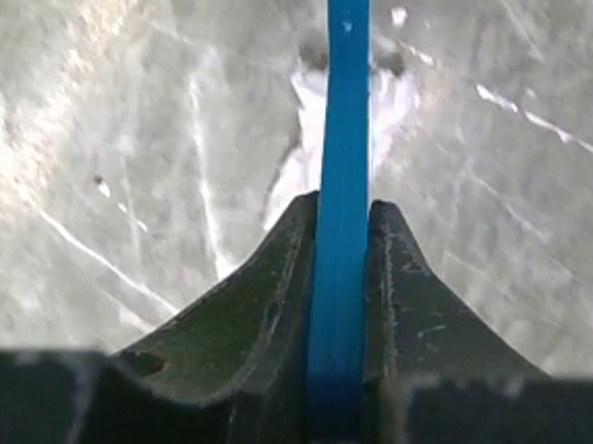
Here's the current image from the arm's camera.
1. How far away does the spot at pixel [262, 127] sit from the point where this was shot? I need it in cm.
30.9 cm.
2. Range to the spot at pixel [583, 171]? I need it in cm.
Estimated at 32.4 cm.
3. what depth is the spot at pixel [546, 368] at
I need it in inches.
The spot at pixel [546, 368] sits about 14.4 in away.
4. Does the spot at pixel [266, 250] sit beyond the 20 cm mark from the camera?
No.
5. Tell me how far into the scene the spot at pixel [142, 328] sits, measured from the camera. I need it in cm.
The depth is 34.1 cm.
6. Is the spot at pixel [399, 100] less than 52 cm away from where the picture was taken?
Yes.
